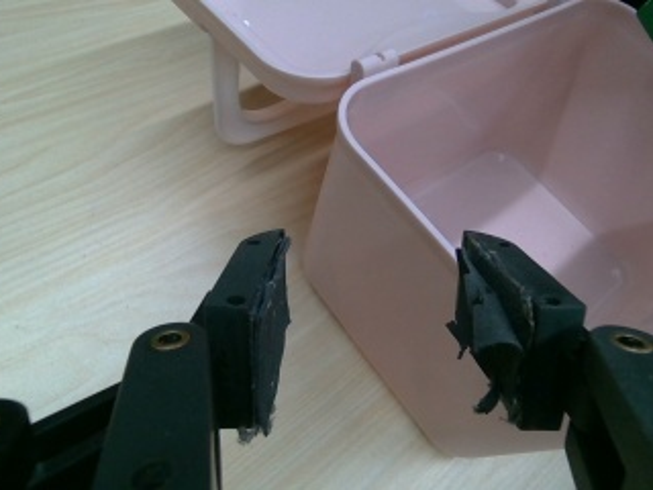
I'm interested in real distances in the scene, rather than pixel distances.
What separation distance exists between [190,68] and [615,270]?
1.139ft

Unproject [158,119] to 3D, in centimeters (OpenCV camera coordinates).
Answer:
(-11.5, -8.6, 30.5)

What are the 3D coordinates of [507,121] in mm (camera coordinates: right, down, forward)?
(132, -90, 320)

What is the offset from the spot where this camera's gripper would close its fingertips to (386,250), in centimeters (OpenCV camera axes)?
(1.1, -0.5, 6.0)

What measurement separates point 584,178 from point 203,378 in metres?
0.327

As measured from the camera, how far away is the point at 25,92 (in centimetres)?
29.4

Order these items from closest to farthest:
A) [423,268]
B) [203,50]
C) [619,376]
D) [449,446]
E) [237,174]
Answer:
[619,376] < [423,268] < [449,446] < [237,174] < [203,50]

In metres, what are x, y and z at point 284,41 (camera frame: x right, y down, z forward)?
(-0.021, -0.103, 0.225)

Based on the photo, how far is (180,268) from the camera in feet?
0.839

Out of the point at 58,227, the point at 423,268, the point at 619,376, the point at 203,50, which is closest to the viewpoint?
the point at 619,376

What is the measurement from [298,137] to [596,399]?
281mm

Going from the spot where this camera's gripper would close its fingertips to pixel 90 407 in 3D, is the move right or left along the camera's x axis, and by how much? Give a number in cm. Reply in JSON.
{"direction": "left", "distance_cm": 4.9}

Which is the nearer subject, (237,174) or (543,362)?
(543,362)

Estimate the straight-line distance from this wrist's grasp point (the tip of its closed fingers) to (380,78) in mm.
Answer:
96

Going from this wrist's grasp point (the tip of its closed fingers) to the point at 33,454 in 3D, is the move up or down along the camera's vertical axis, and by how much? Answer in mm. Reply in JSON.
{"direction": "down", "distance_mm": 21}

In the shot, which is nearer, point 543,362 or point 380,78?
point 543,362

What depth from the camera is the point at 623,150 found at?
0.923ft

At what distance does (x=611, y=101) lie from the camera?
0.898ft

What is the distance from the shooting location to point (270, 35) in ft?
0.744

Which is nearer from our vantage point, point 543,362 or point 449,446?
point 543,362

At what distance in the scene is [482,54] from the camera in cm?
21.6

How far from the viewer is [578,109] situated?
29.2cm

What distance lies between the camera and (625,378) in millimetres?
60

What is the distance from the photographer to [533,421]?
7.8 cm

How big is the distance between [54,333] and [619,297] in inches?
13.91

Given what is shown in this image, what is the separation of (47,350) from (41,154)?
0.413ft

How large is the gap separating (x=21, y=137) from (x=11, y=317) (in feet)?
0.390
